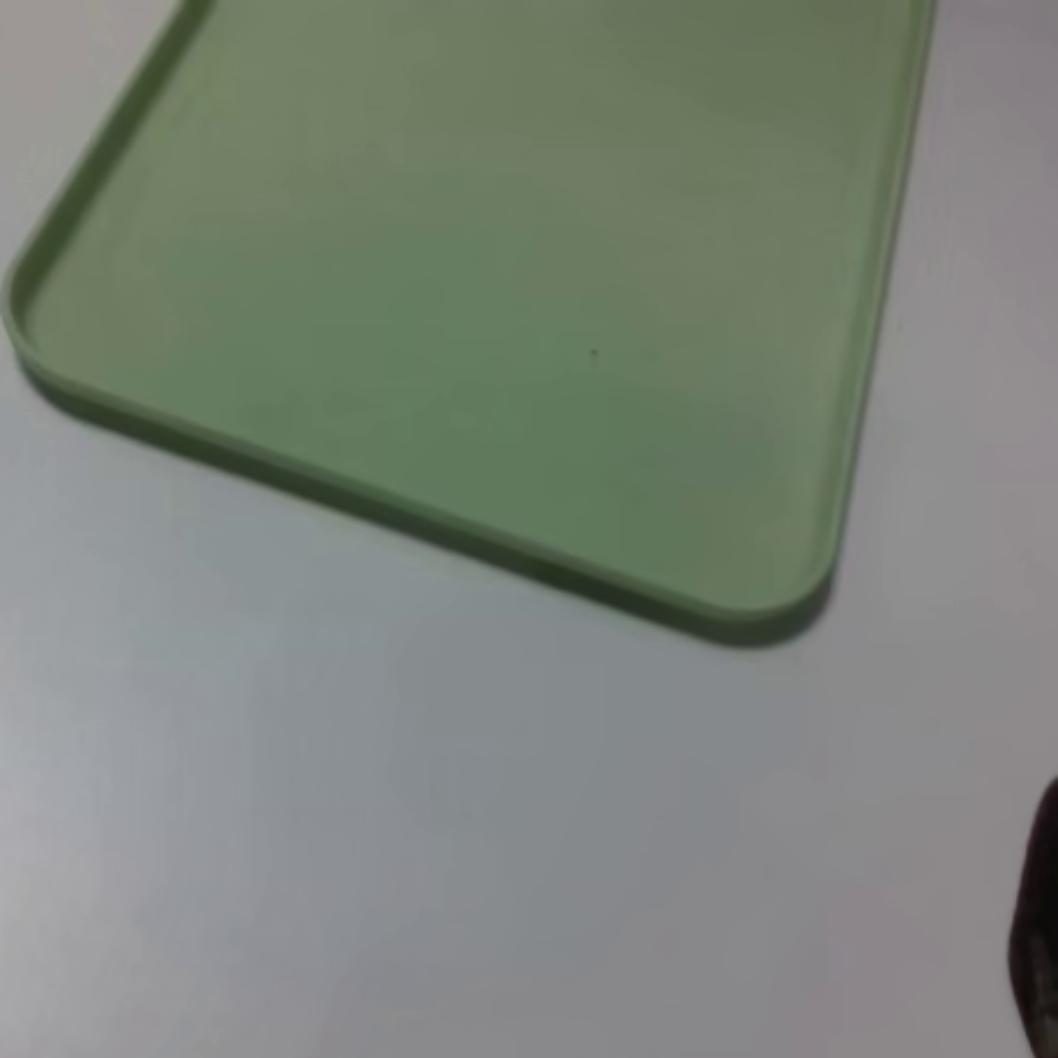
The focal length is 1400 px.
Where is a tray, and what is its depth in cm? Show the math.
Position in the image: (526, 252)
Opposite edges: (69, 184), (876, 330)
Apparent size = sqrt((876 - 69)^2 + (330 - 184)^2) = 820 px
Actual size ≈ 26.4 cm
Distance from the camera = focal length * actual size / apparent size = 1400 * 26.4 / 820 = 45.1 cm
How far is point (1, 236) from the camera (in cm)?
44.5
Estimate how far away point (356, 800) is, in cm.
36.4
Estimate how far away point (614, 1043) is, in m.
0.34
